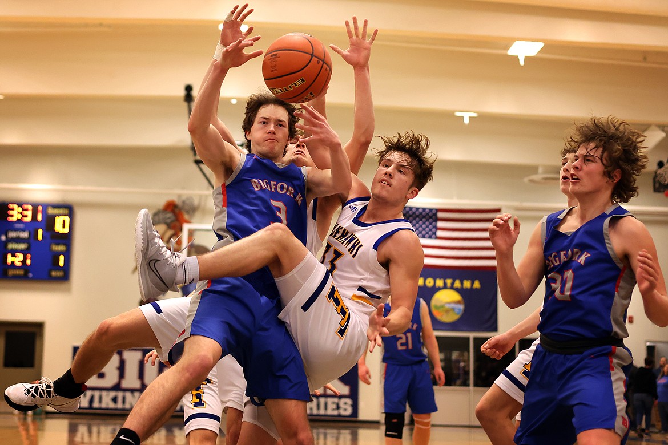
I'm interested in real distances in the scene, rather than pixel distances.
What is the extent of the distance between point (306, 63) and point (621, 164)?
1.80 meters

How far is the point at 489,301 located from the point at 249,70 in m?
6.55

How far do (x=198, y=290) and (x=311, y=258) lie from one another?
2.04ft

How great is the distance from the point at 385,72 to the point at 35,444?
6903mm

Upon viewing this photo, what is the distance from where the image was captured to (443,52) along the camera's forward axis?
10008 mm

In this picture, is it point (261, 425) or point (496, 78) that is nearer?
point (261, 425)

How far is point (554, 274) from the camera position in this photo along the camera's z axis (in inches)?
134

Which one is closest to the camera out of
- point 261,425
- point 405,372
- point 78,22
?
point 261,425

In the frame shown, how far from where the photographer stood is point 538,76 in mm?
10102

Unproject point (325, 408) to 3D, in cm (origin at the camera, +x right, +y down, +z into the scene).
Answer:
(-17, 349, 1208)

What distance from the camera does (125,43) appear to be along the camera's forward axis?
9719 mm

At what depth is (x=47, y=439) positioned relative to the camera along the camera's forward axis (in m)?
8.06

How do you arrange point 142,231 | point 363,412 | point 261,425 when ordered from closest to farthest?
point 142,231
point 261,425
point 363,412

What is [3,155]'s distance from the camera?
531 inches

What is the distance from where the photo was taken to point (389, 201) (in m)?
3.90

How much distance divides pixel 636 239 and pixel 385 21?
19.0ft

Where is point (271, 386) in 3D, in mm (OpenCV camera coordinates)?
(-310, 813, 3193)

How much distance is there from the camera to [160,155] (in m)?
13.5

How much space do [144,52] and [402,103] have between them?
4.00 m

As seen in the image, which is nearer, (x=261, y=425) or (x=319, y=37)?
(x=261, y=425)

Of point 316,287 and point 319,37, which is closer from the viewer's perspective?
point 316,287

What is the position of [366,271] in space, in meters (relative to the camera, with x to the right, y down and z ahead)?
(0.18, 0.28, 3.69)

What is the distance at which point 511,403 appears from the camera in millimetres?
3689
